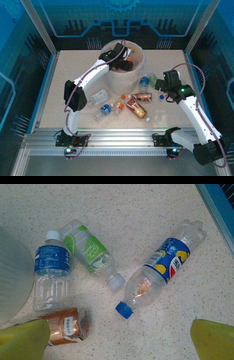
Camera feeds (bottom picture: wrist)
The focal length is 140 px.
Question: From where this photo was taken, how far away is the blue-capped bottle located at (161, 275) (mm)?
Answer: 248 millimetres.

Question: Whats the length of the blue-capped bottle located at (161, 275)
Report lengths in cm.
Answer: 22.8 centimetres.

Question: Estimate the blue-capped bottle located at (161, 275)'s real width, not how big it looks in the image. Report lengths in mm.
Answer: 54 millimetres.

